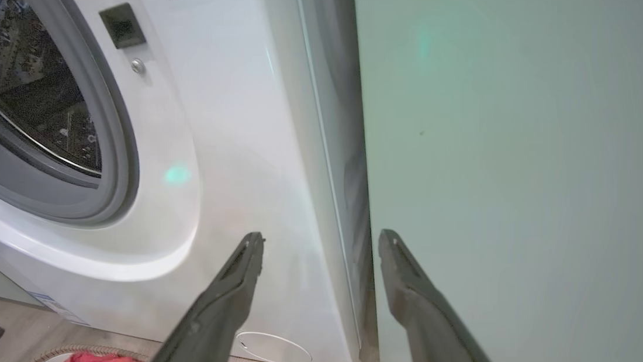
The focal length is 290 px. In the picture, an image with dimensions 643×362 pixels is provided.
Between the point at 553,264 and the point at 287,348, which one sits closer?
the point at 553,264

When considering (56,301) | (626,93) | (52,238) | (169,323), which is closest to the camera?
(626,93)

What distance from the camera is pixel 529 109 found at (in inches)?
5.51

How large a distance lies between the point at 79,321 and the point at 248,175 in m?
0.615

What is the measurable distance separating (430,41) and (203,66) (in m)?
0.114

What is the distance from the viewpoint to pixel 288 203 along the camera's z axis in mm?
203

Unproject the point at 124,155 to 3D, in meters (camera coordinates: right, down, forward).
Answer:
(-0.165, -0.021, 0.235)

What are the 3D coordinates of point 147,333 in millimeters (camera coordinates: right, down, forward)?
(-298, 261, 466)

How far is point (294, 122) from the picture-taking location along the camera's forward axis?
0.546ft

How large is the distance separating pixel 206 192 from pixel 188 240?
8.9 centimetres

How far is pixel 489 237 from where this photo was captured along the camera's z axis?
0.193 m

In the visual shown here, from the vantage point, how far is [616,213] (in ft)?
0.538

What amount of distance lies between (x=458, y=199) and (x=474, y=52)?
8.7 centimetres

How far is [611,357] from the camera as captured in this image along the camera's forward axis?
25.6 centimetres

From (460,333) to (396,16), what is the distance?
12.5cm

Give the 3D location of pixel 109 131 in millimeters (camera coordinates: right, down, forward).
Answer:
(-167, -39, 220)

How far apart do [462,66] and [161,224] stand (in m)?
0.295

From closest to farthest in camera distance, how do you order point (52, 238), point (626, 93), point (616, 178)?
1. point (626, 93)
2. point (616, 178)
3. point (52, 238)

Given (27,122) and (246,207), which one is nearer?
(246,207)

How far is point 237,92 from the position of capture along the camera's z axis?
0.159 m

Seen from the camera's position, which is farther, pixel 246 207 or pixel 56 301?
pixel 56 301

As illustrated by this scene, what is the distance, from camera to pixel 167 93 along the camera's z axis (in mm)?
190

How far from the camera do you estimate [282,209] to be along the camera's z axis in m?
0.208
